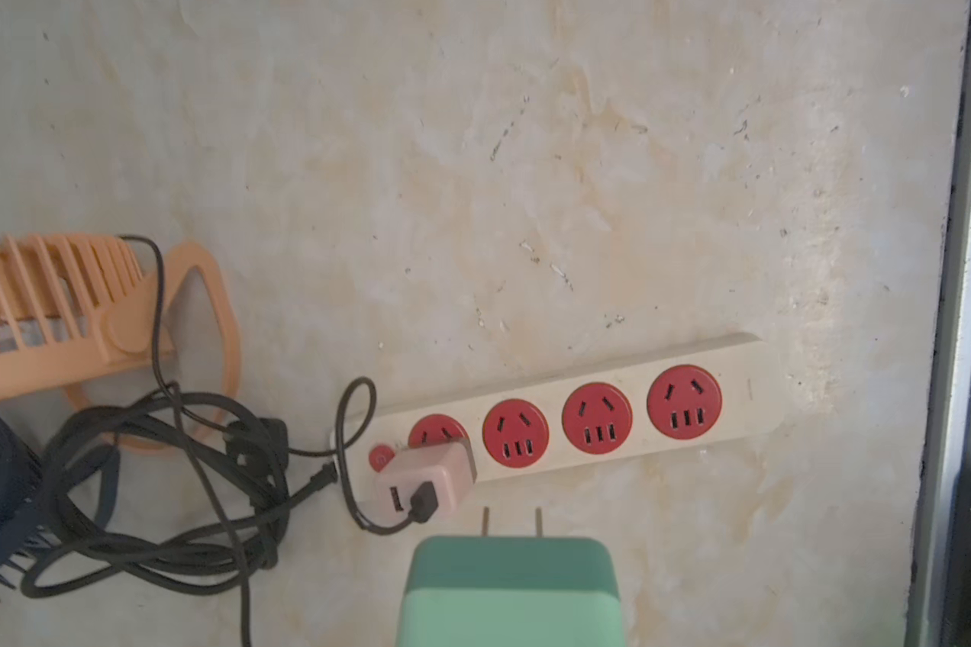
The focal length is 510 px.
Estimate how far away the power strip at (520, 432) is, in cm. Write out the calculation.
Actual span ~ 24.0 cm
Endpoints: (349, 469), (781, 377)
Apparent span = sqrt((781 - 349)**2 + (469 - 377)**2) = 442 px
Distance = focal length * actual span / apparent span = 510 * 24.0 / 442 = 27.7 cm
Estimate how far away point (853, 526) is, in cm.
29.2
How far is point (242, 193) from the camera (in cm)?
30.7
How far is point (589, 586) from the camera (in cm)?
9.1
